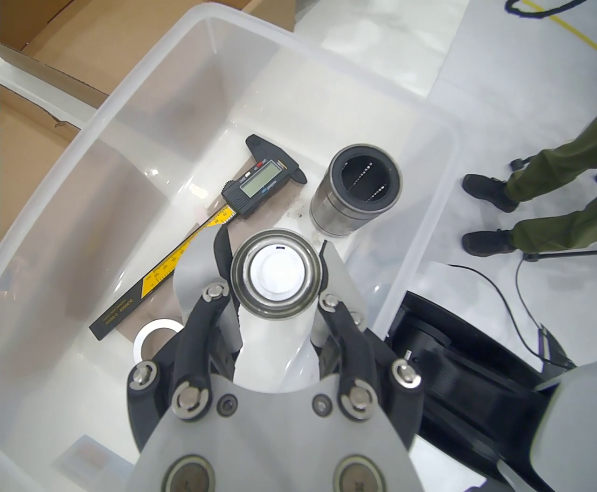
Q1. Depth to the small metal can at (276, 267), please.
[1] 1 inch [2] 3 inches [3] 2 inches [4] 4 inches
A1. 4

Q2. The small metal can at (276, 267) width?
[1] 3 inches [2] 2 inches
A2. 2

